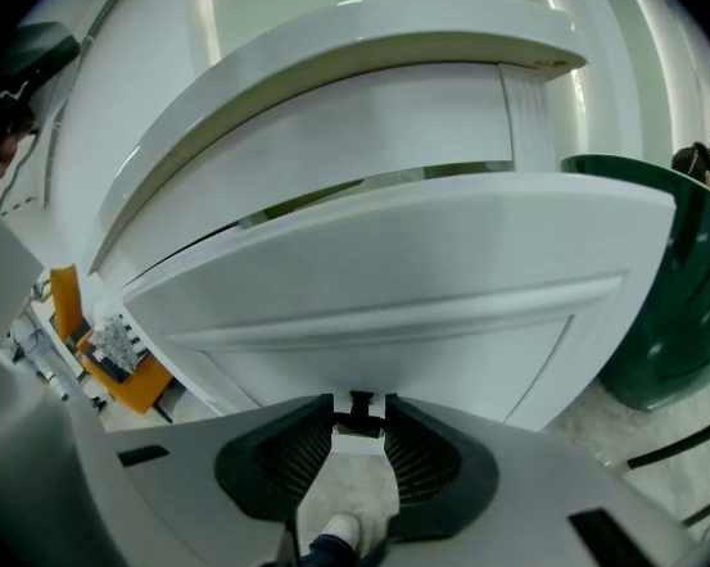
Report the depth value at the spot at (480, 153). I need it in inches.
Looks like 5.3 in.
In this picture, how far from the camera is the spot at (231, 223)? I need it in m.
About 0.212 m.
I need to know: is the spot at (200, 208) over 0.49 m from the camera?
no
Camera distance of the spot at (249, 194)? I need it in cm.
Estimated at 18.7 cm.
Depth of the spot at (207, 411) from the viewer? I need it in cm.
About 68.4 cm.
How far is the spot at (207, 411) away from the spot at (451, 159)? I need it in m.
Just about 1.205 m.
